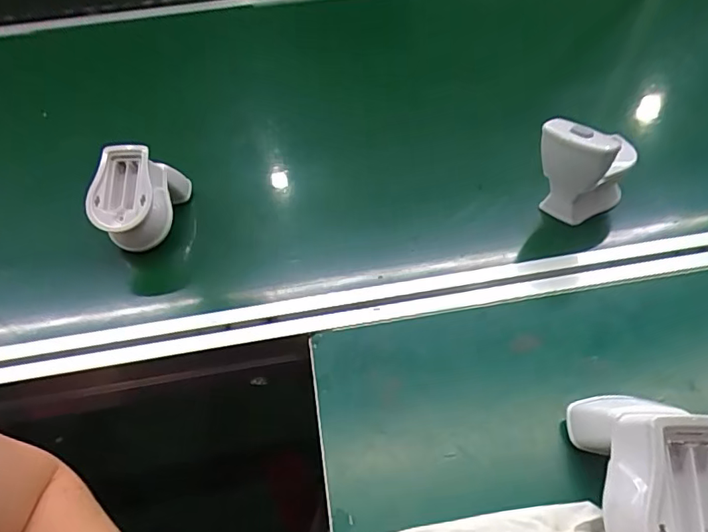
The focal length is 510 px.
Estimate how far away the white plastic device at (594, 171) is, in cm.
49.2
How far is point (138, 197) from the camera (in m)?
0.478
